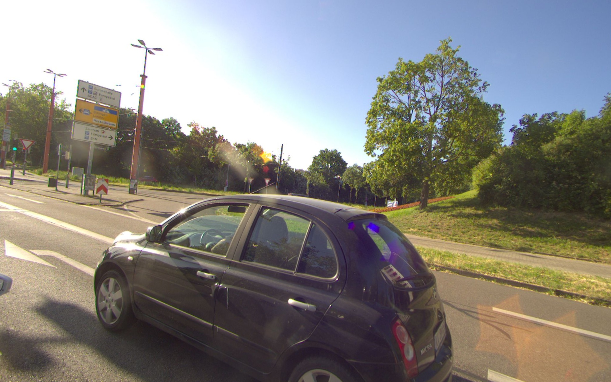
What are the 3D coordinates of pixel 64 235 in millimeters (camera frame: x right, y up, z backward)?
(-5749, -810, -7437)

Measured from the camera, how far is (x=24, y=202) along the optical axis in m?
12.8

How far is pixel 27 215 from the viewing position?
9630 millimetres

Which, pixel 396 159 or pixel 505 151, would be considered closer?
pixel 396 159

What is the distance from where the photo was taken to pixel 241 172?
3075 inches

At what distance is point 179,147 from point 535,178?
245 ft

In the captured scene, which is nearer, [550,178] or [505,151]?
[550,178]

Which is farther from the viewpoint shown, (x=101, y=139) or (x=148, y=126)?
(x=148, y=126)

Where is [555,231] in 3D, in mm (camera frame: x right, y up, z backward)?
(12496, -1567, -15771)

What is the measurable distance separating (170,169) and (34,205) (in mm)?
59501

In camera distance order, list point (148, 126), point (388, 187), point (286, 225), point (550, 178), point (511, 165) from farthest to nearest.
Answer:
point (148, 126), point (388, 187), point (511, 165), point (550, 178), point (286, 225)

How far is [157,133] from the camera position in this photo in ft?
203

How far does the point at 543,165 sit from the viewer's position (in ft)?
60.5

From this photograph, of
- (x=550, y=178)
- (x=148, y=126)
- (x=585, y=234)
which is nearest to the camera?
(x=585, y=234)

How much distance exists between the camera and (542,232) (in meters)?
15.7

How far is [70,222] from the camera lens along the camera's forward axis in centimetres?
937

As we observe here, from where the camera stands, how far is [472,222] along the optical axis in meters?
18.5

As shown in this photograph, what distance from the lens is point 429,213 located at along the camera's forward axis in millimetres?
22083

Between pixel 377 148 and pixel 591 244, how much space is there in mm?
13882

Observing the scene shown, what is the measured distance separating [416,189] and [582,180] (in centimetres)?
2710

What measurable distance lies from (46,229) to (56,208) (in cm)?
542

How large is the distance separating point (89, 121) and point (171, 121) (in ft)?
187

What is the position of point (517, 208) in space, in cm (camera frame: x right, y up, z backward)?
(1271, -55, -1898)
